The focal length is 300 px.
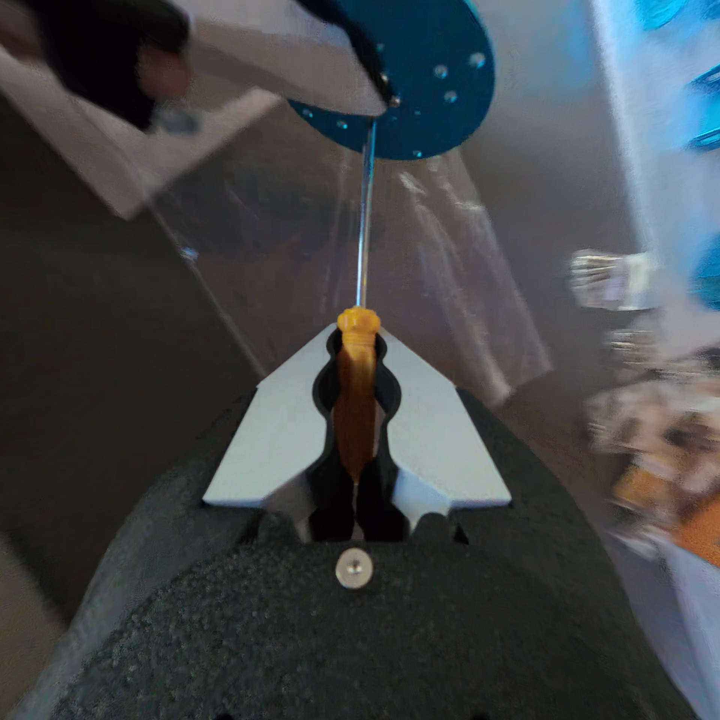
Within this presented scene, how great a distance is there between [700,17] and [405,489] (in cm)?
37.6

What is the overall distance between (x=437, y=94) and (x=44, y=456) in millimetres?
249

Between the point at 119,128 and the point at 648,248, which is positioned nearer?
the point at 119,128

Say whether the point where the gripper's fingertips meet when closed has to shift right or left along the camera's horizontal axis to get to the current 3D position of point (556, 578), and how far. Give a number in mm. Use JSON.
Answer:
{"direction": "right", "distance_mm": 34}

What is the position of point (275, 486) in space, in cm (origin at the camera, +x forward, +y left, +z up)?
(6.6, 1.9, -2.8)

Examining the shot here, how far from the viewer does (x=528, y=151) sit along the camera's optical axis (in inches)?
7.77

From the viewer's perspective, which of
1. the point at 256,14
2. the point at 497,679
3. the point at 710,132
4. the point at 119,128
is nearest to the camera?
the point at 497,679

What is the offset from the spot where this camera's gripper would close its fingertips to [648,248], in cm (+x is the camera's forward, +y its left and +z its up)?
(6.6, -20.9, 6.5)

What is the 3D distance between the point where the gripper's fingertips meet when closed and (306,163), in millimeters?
103

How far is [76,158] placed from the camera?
5.93 inches

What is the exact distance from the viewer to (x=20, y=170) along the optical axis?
0.147m

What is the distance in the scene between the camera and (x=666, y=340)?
0.742 ft

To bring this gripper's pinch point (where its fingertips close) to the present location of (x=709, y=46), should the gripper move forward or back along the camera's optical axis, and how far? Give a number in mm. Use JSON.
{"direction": "forward", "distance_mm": 61}

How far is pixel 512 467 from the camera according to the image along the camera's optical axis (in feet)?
0.231

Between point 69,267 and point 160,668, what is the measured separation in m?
0.190

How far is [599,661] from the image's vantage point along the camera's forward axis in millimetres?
40

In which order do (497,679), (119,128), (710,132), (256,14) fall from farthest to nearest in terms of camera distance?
(710,132) → (119,128) → (256,14) → (497,679)

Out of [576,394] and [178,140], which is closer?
[178,140]

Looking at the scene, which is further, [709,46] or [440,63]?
[709,46]

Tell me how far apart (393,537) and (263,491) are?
4.3cm

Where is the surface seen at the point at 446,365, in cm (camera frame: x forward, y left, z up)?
(19.9, -5.7, -0.4)

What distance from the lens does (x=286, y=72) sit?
8.9cm

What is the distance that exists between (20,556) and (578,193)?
0.402 meters

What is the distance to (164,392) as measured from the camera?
0.555ft

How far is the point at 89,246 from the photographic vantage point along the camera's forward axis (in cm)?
15.6

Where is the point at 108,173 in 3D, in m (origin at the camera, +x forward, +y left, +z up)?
(0.154, 0.128, 0.095)

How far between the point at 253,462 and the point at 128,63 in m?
0.117
